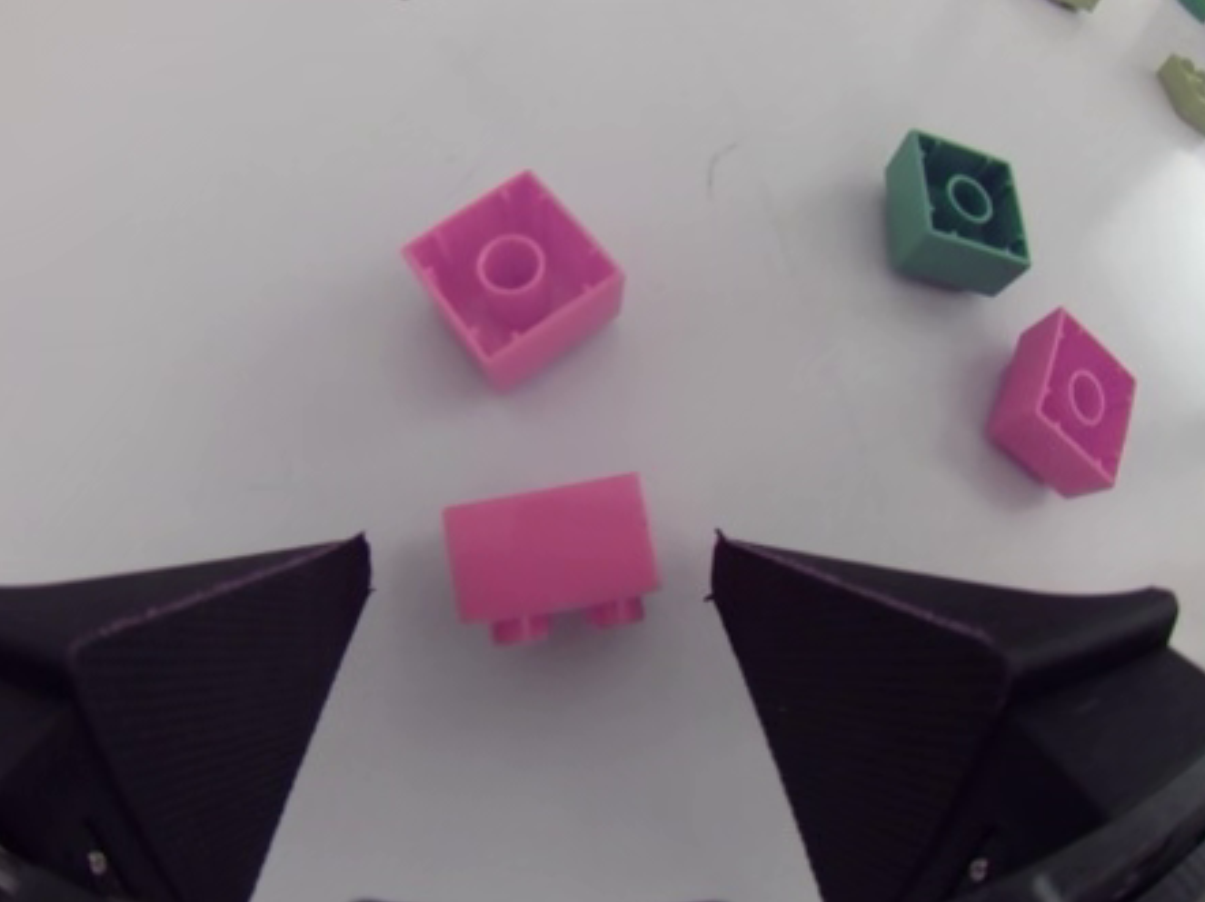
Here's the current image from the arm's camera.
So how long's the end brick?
3.0cm
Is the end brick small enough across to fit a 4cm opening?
Yep
